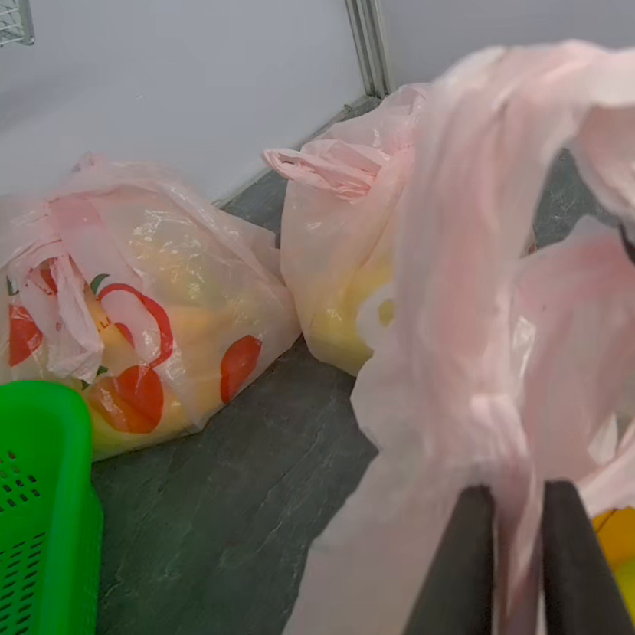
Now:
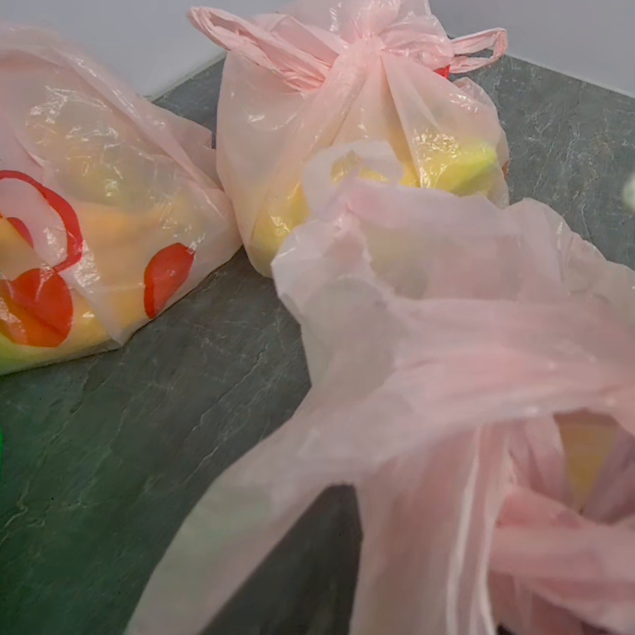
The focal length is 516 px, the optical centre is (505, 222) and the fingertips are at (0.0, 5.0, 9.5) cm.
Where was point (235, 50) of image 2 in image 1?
[298, 179]
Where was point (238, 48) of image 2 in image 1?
[300, 177]
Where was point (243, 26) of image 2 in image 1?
[303, 159]
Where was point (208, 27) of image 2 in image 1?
[277, 165]
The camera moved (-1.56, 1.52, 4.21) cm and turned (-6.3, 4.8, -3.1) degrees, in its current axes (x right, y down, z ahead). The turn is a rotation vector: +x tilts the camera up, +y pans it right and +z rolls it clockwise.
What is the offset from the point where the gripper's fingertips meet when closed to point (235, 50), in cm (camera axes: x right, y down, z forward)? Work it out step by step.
Same point in image 1: (298, 179)
Lens distortion: small, but non-square pixels can throw off triangulation
Estimated depth: about 26.2 cm
Right of the camera: about -13.8 cm
Down from the camera: about -8.2 cm
Offset = (right, down, depth) - fingertips = (-13.8, -8.2, 26.2) - (0.0, 5.0, 9.5) = (-13.8, -13.2, 16.7) cm
Would closing now pinch that exact spot? no
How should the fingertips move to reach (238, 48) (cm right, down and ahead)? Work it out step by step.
Same point in image 1: (300, 177)
Lens distortion: small, but non-square pixels can throw off triangulation
Estimated depth: about 26.3 cm
Right of the camera: about -13.7 cm
Down from the camera: about -8.3 cm
Offset = (right, down, depth) - fingertips = (-13.7, -8.3, 26.3) - (0.0, 5.0, 9.5) = (-13.7, -13.3, 16.8) cm
Would closing now pinch that exact spot? no
